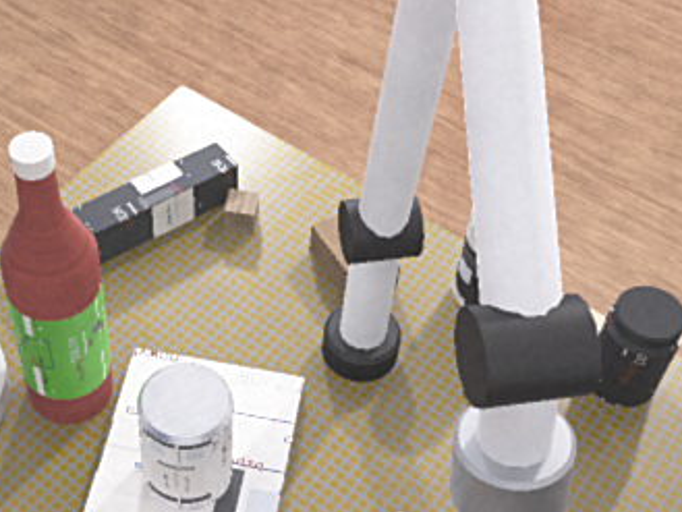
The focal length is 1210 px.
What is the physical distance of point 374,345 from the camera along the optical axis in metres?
1.060

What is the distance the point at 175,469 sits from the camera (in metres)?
0.912

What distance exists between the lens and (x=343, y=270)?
1.118 meters

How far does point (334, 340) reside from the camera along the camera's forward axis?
3.487 ft

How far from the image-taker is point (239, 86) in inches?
86.73

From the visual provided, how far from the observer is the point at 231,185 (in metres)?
1.188

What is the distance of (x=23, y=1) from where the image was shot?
231.3cm
